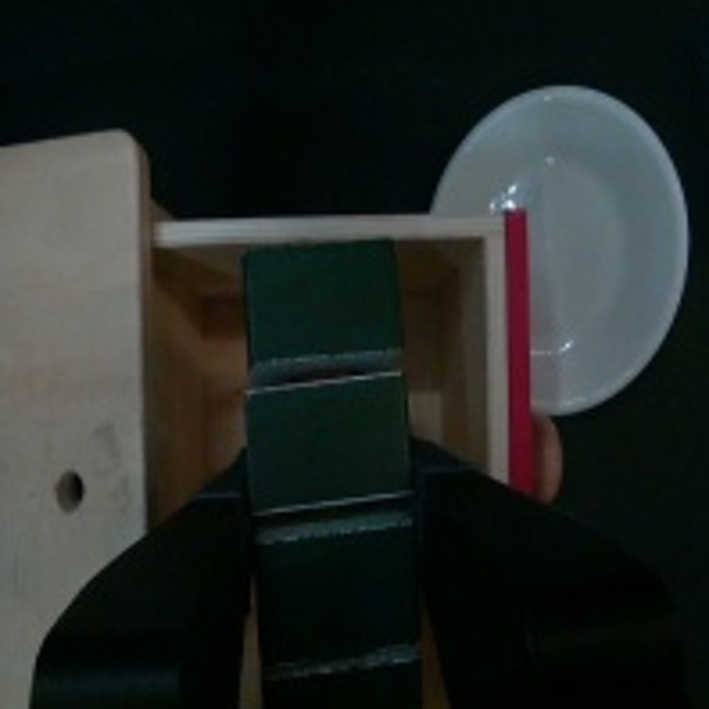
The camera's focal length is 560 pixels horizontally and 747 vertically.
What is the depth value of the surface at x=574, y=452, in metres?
0.24 metres.
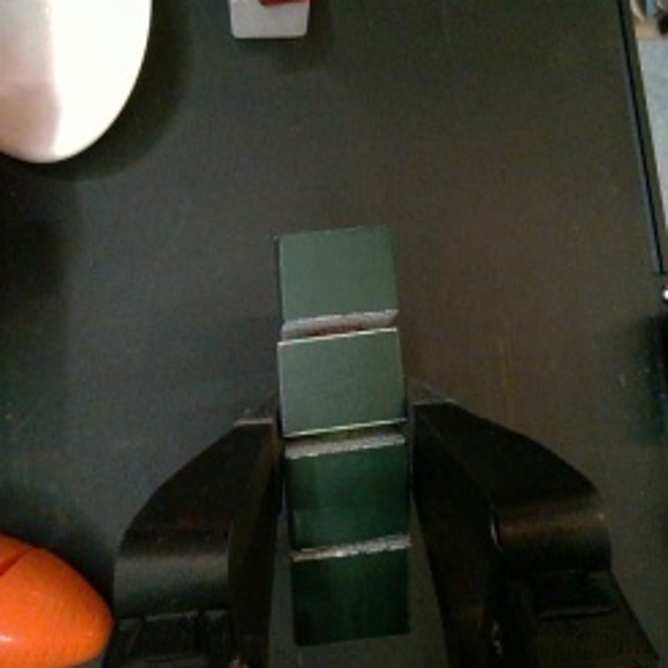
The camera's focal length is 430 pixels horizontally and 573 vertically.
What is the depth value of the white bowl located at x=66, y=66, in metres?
0.19 metres.
